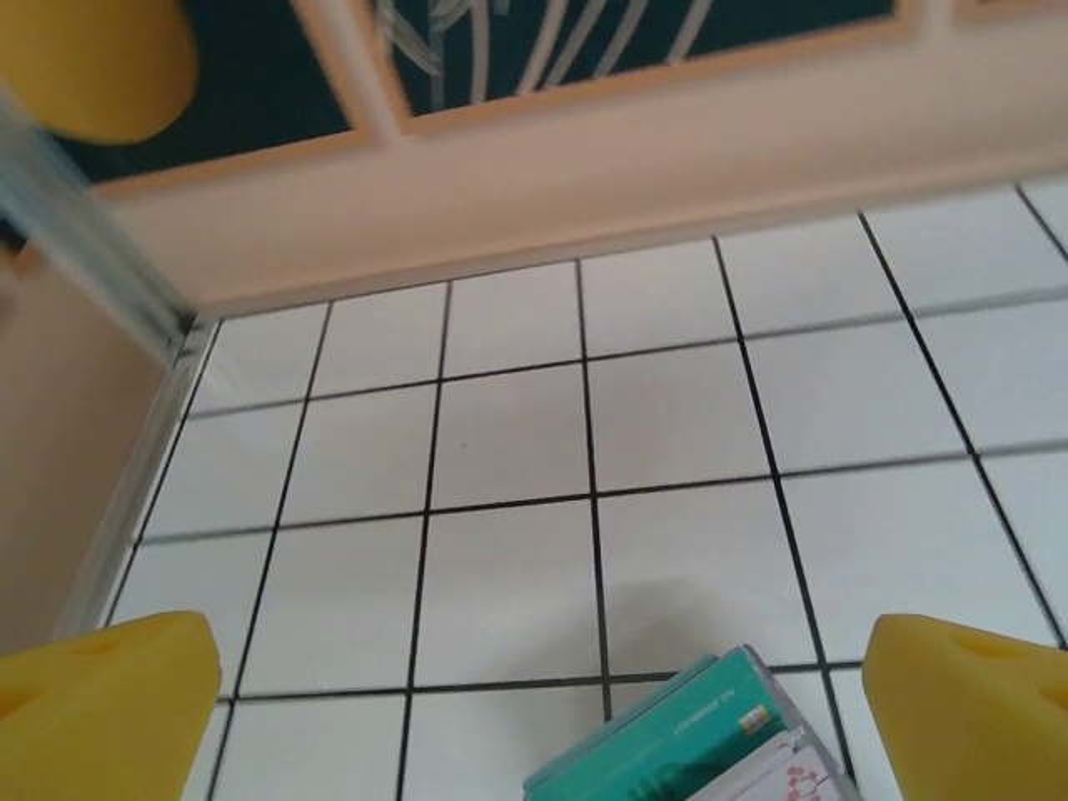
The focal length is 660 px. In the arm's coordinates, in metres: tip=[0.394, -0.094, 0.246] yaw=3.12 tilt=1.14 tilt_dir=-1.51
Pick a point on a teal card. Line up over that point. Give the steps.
Teal card: pixel (676, 748)
Going straight down, the gripper lands: below the picture
Offset right in the picture: about 0.019 m
Offset up in the picture: about 0.017 m
Picture right, in the arm's axes = (cos(yaw), sin(yaw)) = (cos(3.12), sin(3.12)) = (-1.000, 0.022)
Picture up, in the arm's axes = (-sin(yaw), cos(yaw)) = (-0.022, -1.000)
Move = offset right * picture right + offset up * picture up = 0.019 * (-1.000, 0.022) + 0.017 * (-0.022, -1.000) = (-0.019, -0.017) m
Target = tip + move = (0.394, -0.094) + (-0.019, -0.017) = (0.375, -0.111) m
Distance to move = sqrt((-0.019)^2 + (-0.017)^2) = 0.025 m
Lined up to begin with (within 0.02 m)? 0.025 >= 0.02, so no
